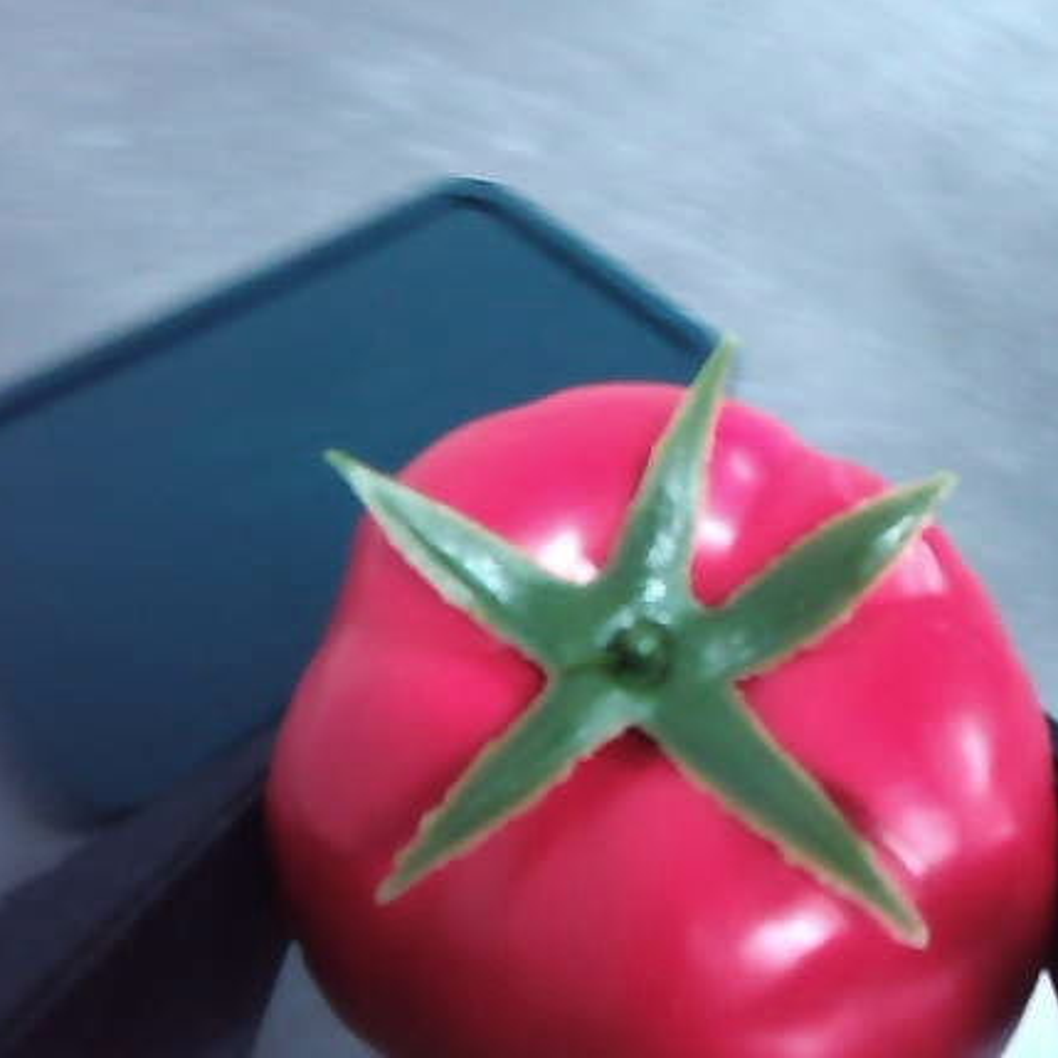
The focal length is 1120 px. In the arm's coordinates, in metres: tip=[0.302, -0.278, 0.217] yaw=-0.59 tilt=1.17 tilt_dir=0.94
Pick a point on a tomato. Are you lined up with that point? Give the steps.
Tomato: pixel (659, 738)
Where the gripper would land if lowered vertically: (673, 736)
Offset right in the picture ≈ -0.003 m
Offset up in the picture ≈ -0.015 m
Picture right, in the arm's axes = (cos(yaw), sin(yaw)) = (cos(-0.59), sin(-0.59)) = (0.831, -0.556)
Picture up, in the arm's axes = (-sin(yaw), cos(yaw)) = (0.556, 0.831)
Move = offset right × picture right + offset up × picture up = -0.003 × (0.831, -0.556) + (-0.015) × (0.556, 0.831) = (-0.011, -0.011) m
New position = tip + move = (0.302, -0.278) + (-0.011, -0.011) = (0.291, -0.289) m
Distance to move = √((-0.011)² + (-0.011)²) = 0.016 m
Lined up (within 0.02 m)? 0.016 < 0.02, so yes
